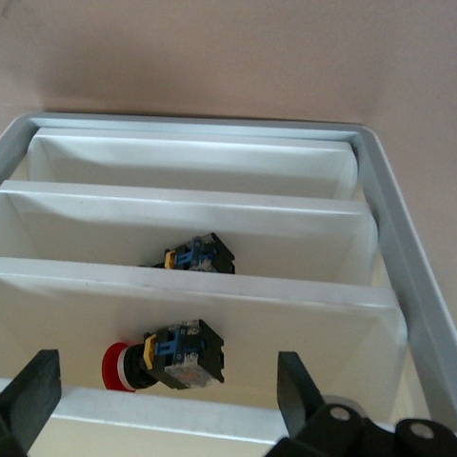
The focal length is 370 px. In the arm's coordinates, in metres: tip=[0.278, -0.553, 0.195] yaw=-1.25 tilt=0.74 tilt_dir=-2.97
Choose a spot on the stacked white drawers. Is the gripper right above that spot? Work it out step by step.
Stacked white drawers: at (169, 286)
Spot straight below the gripper: (169, 372)
Gap right in the picture ≈ -0.008 m
Gap up in the picture ≈ -0.004 m
Picture right, in the arm's axes = (cos(yaw), sin(yaw)) = (cos(-1.25), sin(-1.25)) = (0.315, -0.949)
Picture up, in the arm's axes = (-sin(yaw), cos(yaw)) = (0.949, 0.315)
Move = gap right * picture right + gap up * picture up = -0.008 * (0.315, -0.949) + (-0.004) * (0.949, 0.315) = (-0.006, 0.006) m
Target = tip + move = (0.278, -0.553) + (-0.006, 0.006) = (0.272, -0.547) m
Distance to move = sqrt((-0.006)^2 + 0.006^2) = 0.008 m
Lined up (within 0.02 m)? 0.008 < 0.02, so yes
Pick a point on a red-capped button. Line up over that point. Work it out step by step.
Red-capped button: at (160, 354)
Spot straight below the gripper: (169, 372)
Gap right in the picture ≈ -0.015 m
Gap up in the picture ≈ -0.058 m (as if seen from straight overhead; perspective puts the point's pixel above the landing spot)
Picture right, in the arm's axes = (cos(yaw), sin(yaw)) = (cos(-1.25), sin(-1.25)) = (0.315, -0.949)
Picture up, in the arm's axes = (-sin(yaw), cos(yaw)) = (0.949, 0.315)
Move = gap right * picture right + gap up * picture up = -0.015 * (0.315, -0.949) + (-0.058) * (0.949, 0.315) = (-0.060, -0.004) m
Target = tip + move = (0.278, -0.553) + (-0.060, -0.004) = (0.218, -0.557) m
Distance to move = sqrt((-0.060)^2 + (-0.004)^2) = 0.060 m
Already lined up (within 0.02 m)? 0.060 >= 0.02, so no
